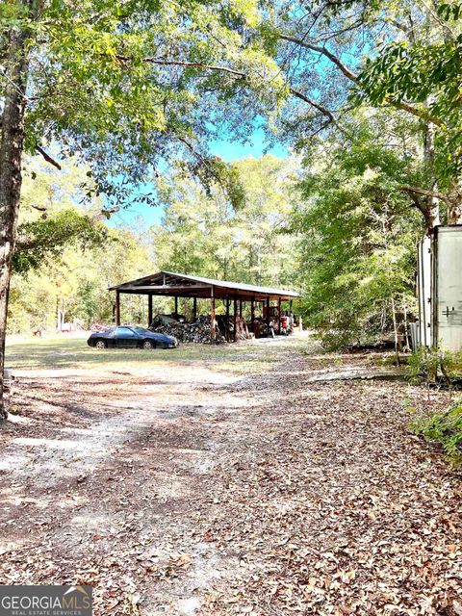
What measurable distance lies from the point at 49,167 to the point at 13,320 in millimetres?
10964

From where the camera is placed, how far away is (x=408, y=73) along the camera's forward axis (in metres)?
3.38

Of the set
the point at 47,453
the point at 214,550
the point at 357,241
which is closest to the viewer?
the point at 214,550

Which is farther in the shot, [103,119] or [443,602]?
[103,119]

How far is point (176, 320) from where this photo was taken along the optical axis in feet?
74.0

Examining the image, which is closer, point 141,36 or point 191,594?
point 191,594

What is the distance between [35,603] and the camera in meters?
2.25

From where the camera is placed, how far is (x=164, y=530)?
292 centimetres

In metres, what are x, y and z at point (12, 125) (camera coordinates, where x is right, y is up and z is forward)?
(-2.86, 2.40, 5.43)

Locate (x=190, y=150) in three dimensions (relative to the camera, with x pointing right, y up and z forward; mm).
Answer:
(-803, 3089, 8117)

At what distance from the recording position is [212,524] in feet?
9.84

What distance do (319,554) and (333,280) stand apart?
10.3m

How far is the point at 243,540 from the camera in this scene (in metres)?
2.77

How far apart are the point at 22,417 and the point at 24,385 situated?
2826mm

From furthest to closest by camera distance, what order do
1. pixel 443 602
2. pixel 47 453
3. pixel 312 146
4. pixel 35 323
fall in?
pixel 35 323
pixel 312 146
pixel 47 453
pixel 443 602

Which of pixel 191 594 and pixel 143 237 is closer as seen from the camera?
pixel 191 594

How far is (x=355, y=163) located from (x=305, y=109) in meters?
2.76

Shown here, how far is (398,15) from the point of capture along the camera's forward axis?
10352 mm

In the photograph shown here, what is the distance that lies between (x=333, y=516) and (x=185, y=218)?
29.3 meters

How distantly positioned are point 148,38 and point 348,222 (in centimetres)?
736

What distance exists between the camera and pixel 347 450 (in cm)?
429

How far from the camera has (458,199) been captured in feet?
32.3

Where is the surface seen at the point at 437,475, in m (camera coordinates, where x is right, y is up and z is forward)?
(1.76, -1.44, 3.53)
